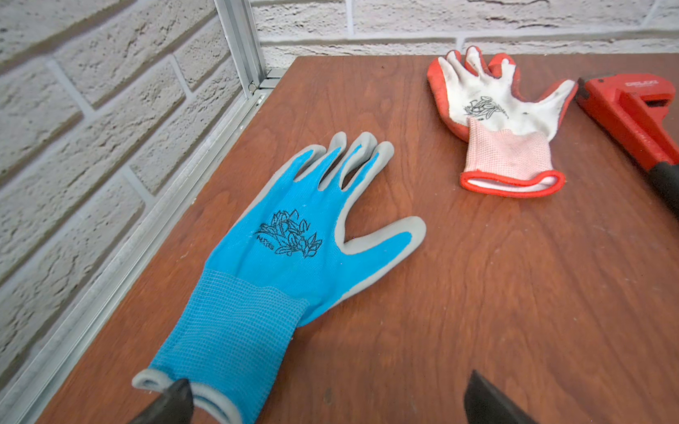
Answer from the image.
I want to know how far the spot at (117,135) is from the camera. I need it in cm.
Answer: Around 25.6 centimetres
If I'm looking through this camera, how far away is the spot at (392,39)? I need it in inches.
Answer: Around 15.3 inches
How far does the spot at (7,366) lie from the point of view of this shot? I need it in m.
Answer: Around 0.185 metres
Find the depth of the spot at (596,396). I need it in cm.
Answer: Around 13.0 centimetres
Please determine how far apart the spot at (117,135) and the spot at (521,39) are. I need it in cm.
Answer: Around 45.7 centimetres
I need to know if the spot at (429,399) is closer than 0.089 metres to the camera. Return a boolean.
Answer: False
